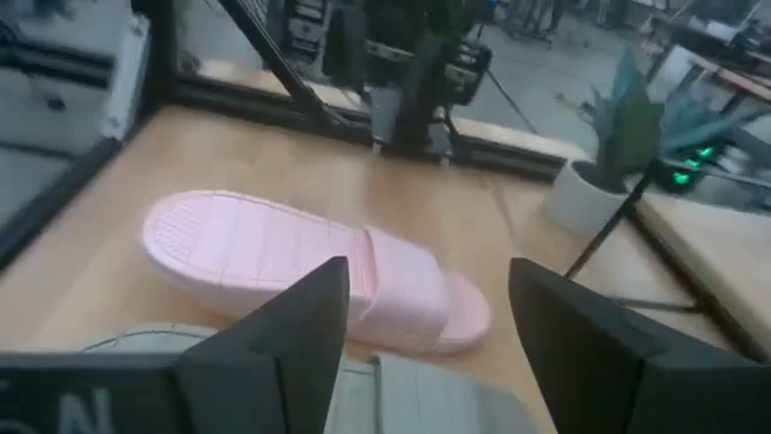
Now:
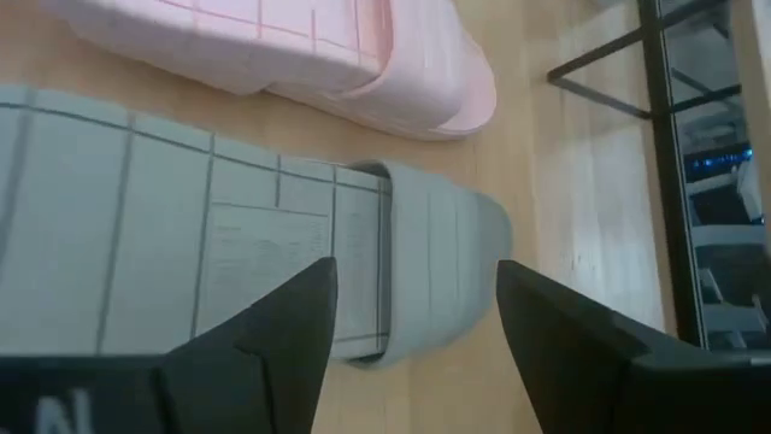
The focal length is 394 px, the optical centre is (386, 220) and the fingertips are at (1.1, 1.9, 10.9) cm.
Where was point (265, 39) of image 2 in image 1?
[261, 286]
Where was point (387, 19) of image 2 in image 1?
[372, 266]
